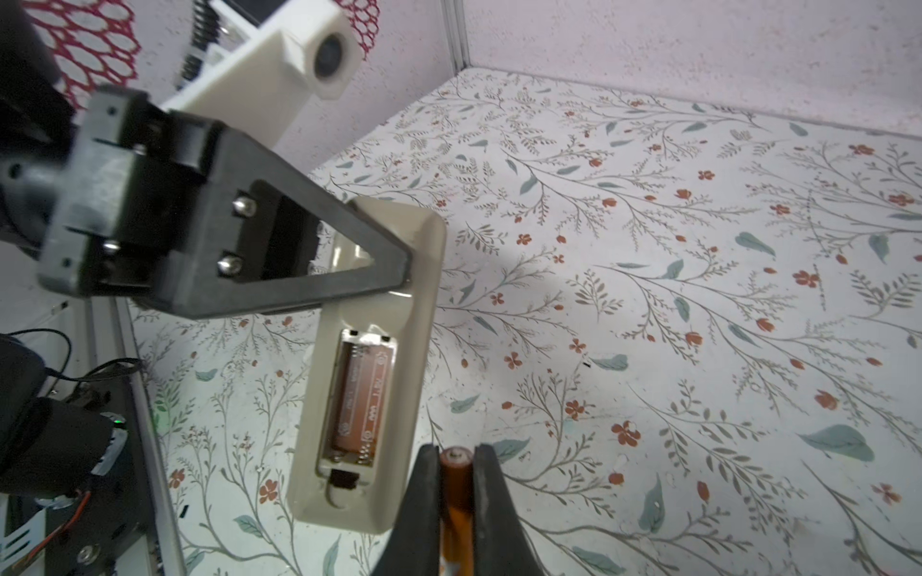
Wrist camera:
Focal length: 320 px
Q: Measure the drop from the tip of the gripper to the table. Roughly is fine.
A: Approximately 15 cm.
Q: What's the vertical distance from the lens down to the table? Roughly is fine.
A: Approximately 26 cm.
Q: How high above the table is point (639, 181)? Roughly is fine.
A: Approximately 0 cm.
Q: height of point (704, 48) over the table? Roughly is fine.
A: Approximately 4 cm.
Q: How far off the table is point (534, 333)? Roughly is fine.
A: Approximately 0 cm.
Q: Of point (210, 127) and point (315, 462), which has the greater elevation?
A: Point (210, 127).
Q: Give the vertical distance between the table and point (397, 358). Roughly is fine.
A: Approximately 14 cm.
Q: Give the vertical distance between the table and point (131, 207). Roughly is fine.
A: Approximately 22 cm.
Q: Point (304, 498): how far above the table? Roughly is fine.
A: Approximately 12 cm.
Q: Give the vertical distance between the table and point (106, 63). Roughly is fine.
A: Approximately 20 cm.
